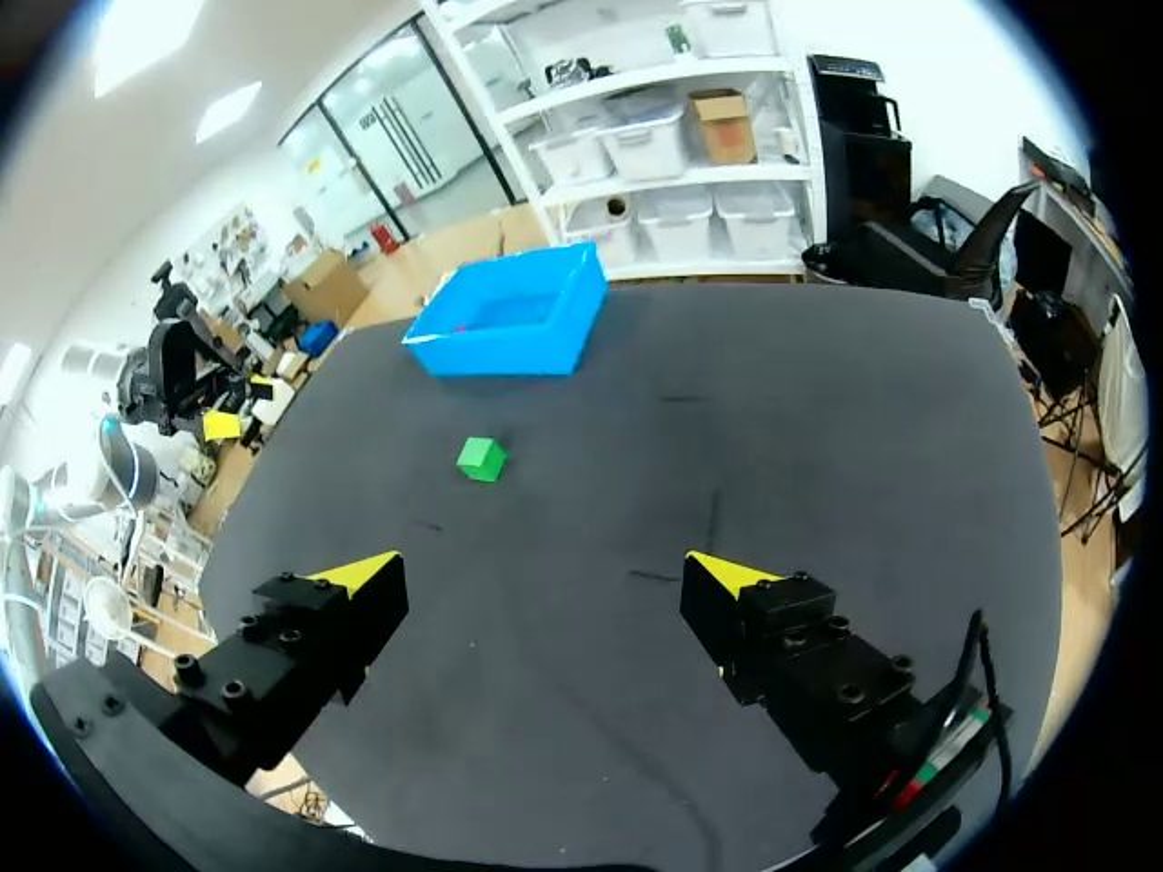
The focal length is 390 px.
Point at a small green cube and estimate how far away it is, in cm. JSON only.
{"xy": [482, 458], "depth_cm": 34.0}
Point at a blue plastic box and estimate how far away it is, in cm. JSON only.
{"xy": [511, 317], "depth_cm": 51.8}
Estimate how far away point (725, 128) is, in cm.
88.6
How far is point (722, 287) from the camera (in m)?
0.404
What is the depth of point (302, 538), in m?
0.414
